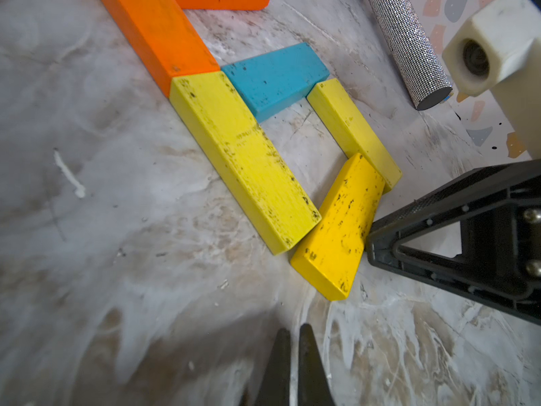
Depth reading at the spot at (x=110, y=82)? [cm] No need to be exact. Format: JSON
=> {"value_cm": 11}
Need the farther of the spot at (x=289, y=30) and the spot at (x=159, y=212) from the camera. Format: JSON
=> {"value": "spot at (x=289, y=30)"}
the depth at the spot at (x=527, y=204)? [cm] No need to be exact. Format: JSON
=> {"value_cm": 9}
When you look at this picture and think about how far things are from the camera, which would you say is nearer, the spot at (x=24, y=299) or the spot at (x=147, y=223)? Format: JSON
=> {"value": "spot at (x=24, y=299)"}
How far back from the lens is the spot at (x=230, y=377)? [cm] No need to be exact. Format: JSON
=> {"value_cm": 8}
